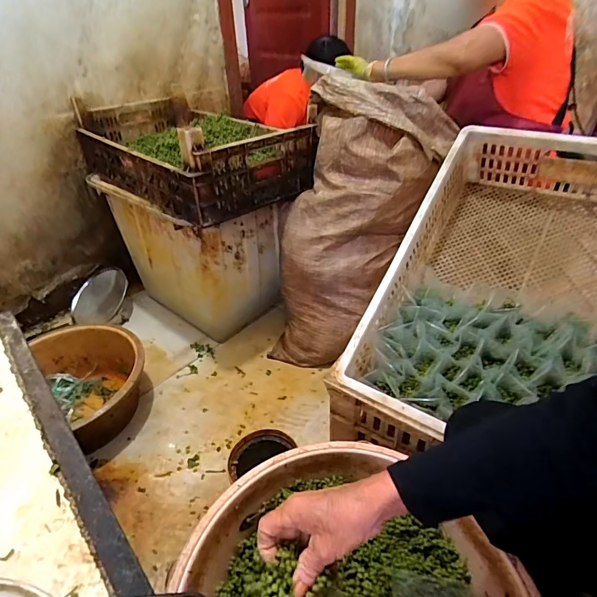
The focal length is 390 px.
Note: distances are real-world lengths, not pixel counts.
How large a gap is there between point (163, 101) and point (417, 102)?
2.830ft

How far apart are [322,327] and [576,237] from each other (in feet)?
1.996

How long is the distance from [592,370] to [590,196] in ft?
1.408

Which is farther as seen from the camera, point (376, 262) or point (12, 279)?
point (12, 279)

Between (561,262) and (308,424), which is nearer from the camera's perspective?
(561,262)

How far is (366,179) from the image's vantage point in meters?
0.873

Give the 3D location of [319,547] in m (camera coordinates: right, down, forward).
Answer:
(0.018, 0.208, 0.323)

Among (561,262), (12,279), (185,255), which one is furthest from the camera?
(12,279)

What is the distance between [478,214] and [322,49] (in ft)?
4.095

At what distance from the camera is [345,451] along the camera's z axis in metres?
0.532

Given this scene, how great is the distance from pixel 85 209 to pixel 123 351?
52.7cm

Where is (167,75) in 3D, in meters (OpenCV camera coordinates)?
(-0.439, -0.746, 1.292)

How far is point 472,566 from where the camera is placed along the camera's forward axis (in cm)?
46.4

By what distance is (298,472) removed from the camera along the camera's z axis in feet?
1.751

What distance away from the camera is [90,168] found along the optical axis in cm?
121.6

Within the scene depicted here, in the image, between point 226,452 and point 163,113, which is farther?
point 163,113

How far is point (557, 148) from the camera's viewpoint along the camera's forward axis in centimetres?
78.6

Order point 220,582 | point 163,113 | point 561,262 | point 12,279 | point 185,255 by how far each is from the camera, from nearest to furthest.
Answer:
1. point 220,582
2. point 561,262
3. point 185,255
4. point 12,279
5. point 163,113

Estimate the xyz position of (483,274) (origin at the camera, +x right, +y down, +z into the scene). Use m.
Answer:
(0.405, -0.053, 0.845)

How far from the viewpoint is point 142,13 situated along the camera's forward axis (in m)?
1.139

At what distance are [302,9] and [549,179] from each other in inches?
71.88

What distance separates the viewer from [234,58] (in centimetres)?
146.2

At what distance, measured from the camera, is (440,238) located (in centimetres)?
90.4
